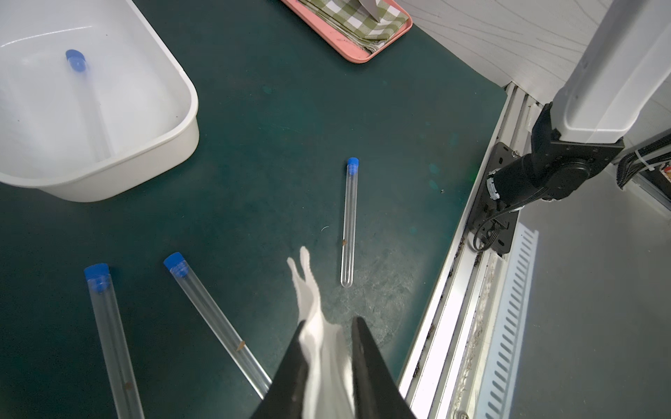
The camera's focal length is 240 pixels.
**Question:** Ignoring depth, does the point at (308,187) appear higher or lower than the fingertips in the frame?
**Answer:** The point at (308,187) is higher in the frame.

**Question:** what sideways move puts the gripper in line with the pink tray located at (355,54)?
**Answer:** About 4.1 centimetres right.

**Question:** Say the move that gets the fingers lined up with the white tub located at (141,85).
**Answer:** Jog 23.8 centimetres left and 7.7 centimetres up.

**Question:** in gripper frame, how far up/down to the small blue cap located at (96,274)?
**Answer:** Move 6.0 centimetres down.

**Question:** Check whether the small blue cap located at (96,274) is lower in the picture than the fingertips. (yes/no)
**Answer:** No.

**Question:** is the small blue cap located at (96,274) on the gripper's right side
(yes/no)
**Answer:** no

